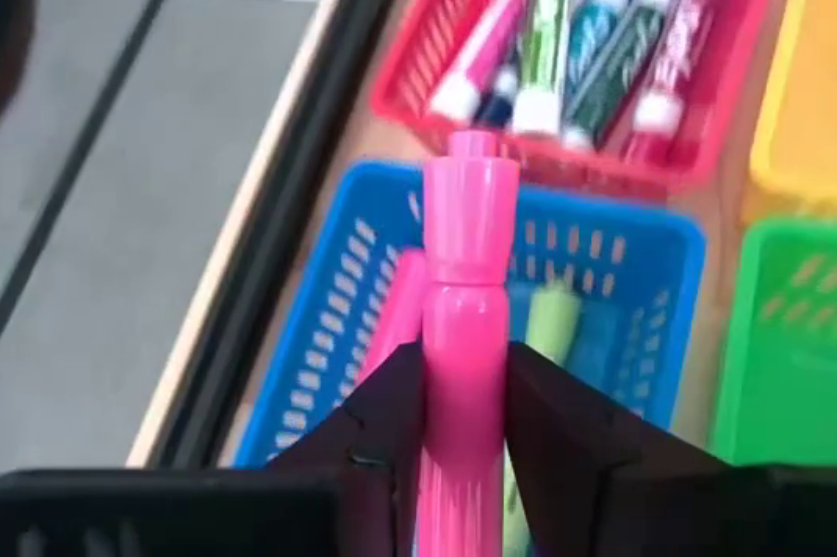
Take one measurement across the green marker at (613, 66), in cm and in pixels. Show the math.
Physical span: about 1.6 cm
Opposite edges: (599, 59), (635, 79)
Span in pixels = sqrt((635 - 599)^2 + (79 - 59)^2) = 41 px
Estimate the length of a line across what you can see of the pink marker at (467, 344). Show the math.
Physical span: about 1.5 cm
Opposite edges: (423, 343), (505, 345)
Span in pixels = sqrt((505 - 423)^2 + (345 - 343)^2) = 82 px
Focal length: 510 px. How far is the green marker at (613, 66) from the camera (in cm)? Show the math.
Distance from the camera = focal length * physical span / span in pixels = 510 * 1.6 / 41 = 19.9 cm
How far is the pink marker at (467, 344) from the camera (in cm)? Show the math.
Distance from the camera = focal length * physical span / span in pixels = 510 * 1.5 / 82 = 9.3 cm
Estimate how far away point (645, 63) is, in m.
0.201
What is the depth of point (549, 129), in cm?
18.3
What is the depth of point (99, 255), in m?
1.441
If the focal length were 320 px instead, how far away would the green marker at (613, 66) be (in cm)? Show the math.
Distance from the camera = focal length * physical span / span in pixels = 320 * 1.6 / 41 = 12.5 cm
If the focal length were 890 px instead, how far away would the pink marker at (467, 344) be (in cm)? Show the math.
Distance from the camera = focal length * physical span / span in pixels = 890 * 1.5 / 82 = 16.3 cm
